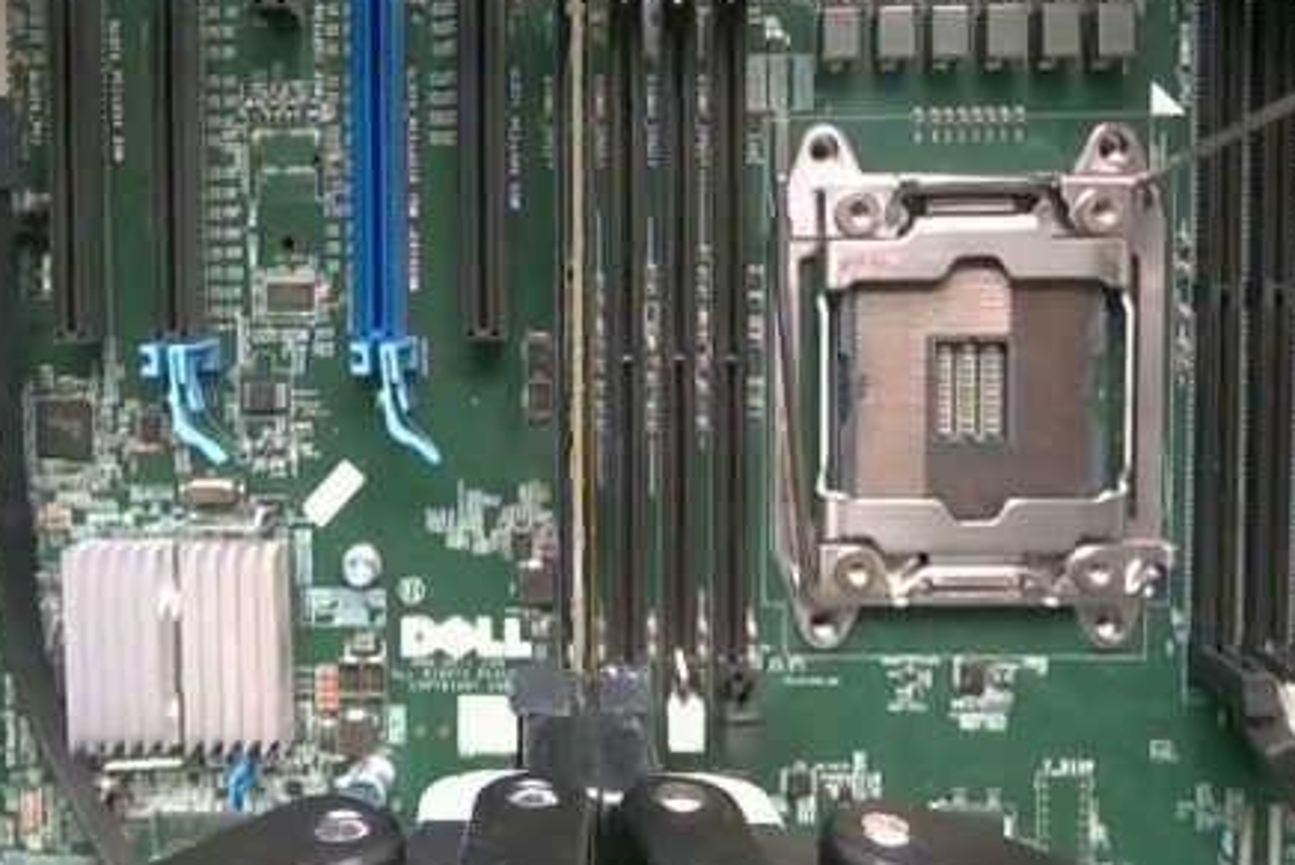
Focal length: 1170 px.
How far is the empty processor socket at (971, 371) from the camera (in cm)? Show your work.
Actual size ≈ 8.3 cm
Opposite edges: (971, 176), (971, 604)
Size in the image = 604 − 176 = 428 px
Distance from the camera = focal length × actual size ÷ size in the image = 1170 × 8.3 ÷ 428 = 22.7 cm
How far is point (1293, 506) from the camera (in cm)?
22.7
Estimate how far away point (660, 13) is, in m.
0.229
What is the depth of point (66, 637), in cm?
23.3
